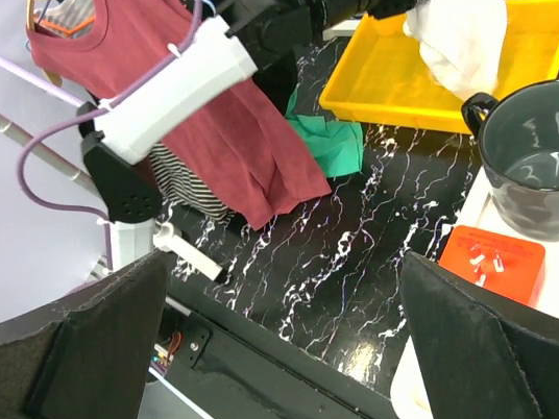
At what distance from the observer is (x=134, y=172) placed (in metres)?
0.450

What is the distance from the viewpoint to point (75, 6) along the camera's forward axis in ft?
2.085

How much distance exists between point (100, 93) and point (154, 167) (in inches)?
8.11

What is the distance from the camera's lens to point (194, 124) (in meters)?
0.694

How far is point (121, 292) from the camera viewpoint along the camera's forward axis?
0.111 metres

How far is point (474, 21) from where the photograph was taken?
0.500 metres

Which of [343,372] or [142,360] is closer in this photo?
[142,360]

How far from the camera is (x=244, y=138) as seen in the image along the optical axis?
69.4 cm

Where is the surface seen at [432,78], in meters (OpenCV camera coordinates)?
(0.280, -0.240, 0.742)

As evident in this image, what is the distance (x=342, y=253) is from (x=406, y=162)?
19.1 cm

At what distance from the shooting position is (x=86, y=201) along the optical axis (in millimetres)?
905

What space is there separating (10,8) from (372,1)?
0.654 meters

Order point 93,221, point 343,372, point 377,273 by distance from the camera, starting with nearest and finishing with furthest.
point 343,372 < point 377,273 < point 93,221

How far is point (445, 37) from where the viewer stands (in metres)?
0.521

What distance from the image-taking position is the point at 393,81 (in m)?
0.782

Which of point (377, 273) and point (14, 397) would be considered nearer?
point (14, 397)

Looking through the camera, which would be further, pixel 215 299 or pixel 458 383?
pixel 215 299

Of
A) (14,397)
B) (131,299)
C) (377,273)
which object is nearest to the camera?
(14,397)

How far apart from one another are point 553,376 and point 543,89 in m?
0.282

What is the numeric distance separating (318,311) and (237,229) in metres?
0.246

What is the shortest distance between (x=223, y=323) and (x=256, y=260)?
125mm

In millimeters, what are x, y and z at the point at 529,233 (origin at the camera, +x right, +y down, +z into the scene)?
(188, 18, 303)

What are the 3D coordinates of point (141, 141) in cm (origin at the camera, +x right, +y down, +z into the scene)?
(-14.9, -7.4, 44.2)
